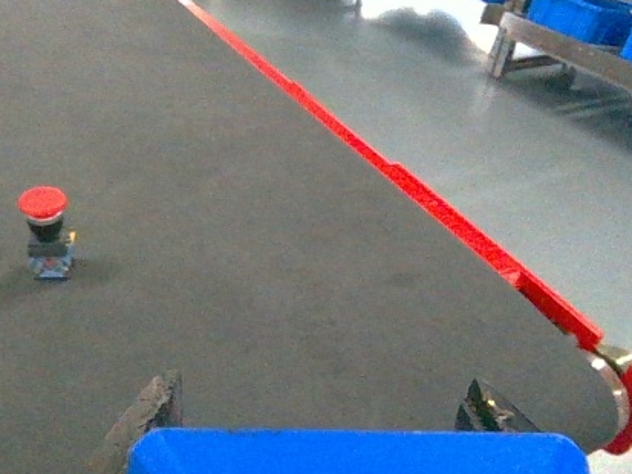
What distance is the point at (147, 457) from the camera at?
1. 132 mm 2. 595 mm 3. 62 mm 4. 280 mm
3.
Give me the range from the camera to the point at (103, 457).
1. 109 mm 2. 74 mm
2.
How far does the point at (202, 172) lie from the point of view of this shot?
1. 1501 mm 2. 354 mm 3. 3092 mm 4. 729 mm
4.
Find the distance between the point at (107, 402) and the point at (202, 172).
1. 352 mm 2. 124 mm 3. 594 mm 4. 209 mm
1.
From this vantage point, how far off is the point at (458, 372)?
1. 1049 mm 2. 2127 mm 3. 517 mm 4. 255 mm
3.
